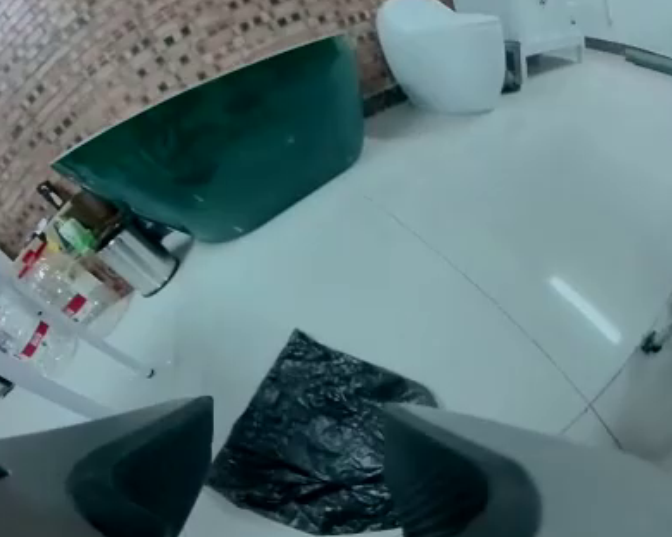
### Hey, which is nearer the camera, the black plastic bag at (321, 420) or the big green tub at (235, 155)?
Going with the black plastic bag.

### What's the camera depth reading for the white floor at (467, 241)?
The depth is 64 cm.

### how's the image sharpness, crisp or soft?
a bit soft

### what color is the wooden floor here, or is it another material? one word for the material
tile

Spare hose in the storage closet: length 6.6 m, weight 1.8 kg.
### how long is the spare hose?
The spare hose is 6.6 m long.

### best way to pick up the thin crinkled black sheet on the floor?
pinch a raised fold gently

